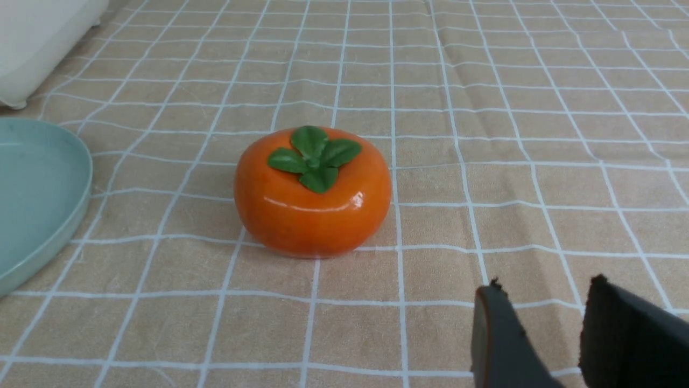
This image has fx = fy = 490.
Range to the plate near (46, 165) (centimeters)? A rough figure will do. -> 35 centimeters
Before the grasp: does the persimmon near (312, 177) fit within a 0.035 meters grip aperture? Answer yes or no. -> no
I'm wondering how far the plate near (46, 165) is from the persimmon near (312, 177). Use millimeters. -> 217 millimeters
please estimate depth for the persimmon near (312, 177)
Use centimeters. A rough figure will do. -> 26 centimeters
